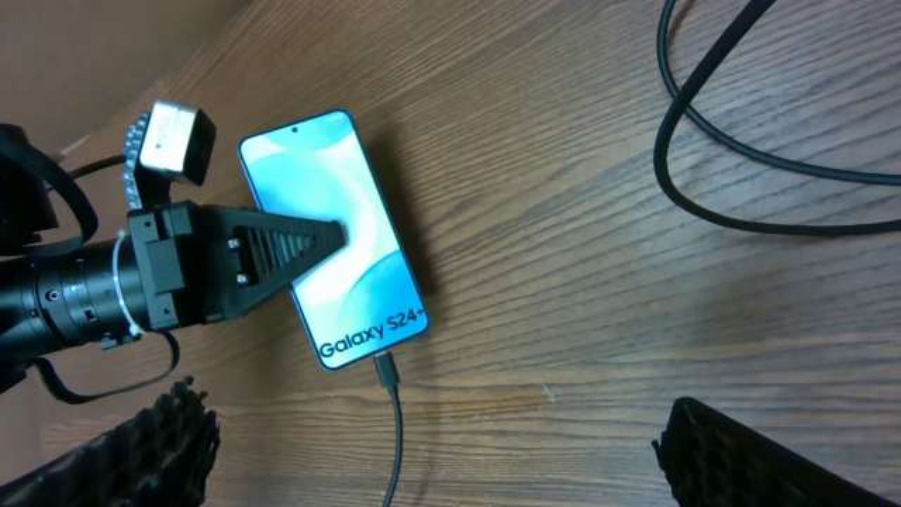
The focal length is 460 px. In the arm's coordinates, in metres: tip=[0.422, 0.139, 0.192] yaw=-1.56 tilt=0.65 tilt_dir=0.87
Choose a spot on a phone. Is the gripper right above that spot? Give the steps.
Phone: at (307, 171)
Spot straight below the gripper: (617, 305)
Gap right in the image ≈ -0.177 m
Gap up in the image ≈ 0.081 m
Image right, in the arm's axes = (cos(yaw), sin(yaw)) = (cos(-1.56), sin(-1.56)) = (0.011, -1.000)
Image up, in the arm's axes = (-sin(yaw), cos(yaw)) = (1.000, 0.011)
Move = gap right × image right + gap up × image up = -0.177 × (0.011, -1.000) + 0.081 × (1.000, 0.011) = (0.079, 0.178) m
Target = tip + move = (0.422, 0.139) + (0.079, 0.178) = (0.501, 0.317) m
Length of the move = √(0.079² + 0.178²) = 0.195 m
Lined up (within 0.02 m)? 0.195 ≥ 0.02, so no
